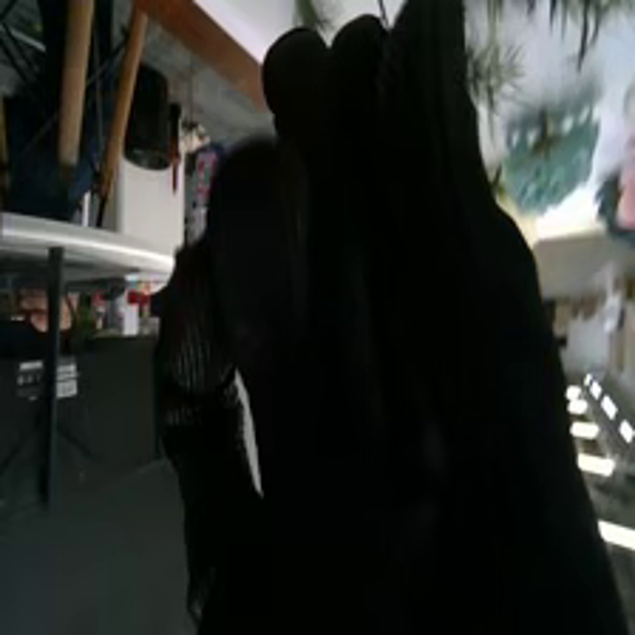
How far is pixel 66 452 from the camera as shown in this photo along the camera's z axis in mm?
549

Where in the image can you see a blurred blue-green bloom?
[554, 148]

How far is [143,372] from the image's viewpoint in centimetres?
65.3

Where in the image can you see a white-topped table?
[77,245]

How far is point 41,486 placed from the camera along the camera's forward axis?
0.520 meters
